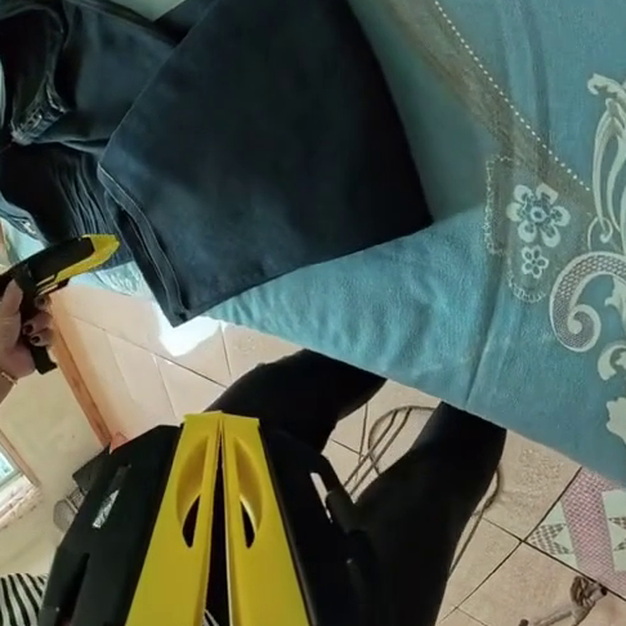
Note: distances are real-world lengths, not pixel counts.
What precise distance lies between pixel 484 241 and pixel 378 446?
1228mm

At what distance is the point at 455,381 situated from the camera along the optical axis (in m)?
0.36

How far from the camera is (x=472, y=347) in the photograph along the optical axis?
33.4cm

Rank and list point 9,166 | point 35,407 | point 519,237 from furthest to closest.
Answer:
point 35,407 → point 9,166 → point 519,237

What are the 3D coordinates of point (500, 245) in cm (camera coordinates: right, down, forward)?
(15.5, -6.3, 29.1)

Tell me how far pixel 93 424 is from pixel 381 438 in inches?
178.49

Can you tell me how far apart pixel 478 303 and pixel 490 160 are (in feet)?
0.39

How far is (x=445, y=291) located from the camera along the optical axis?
333mm

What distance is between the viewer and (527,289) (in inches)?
11.35

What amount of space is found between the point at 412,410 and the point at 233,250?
99.5cm

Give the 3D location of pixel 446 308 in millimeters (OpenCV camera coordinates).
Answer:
(124, -9, 338)

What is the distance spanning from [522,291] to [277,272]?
0.25 metres

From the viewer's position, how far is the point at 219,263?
0.47m

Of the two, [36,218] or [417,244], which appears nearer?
[417,244]

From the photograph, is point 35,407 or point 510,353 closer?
point 510,353

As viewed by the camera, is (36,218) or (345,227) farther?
(36,218)

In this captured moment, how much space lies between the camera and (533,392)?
30.9 cm

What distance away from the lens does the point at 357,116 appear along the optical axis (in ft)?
0.95

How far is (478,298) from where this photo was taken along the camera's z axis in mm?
316

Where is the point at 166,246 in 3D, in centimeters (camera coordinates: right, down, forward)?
(-20.5, -10.5, 50.6)

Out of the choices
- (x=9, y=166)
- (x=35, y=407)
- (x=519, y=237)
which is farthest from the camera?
(x=35, y=407)

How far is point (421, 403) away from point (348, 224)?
100.3 cm

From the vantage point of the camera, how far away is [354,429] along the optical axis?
4.674ft
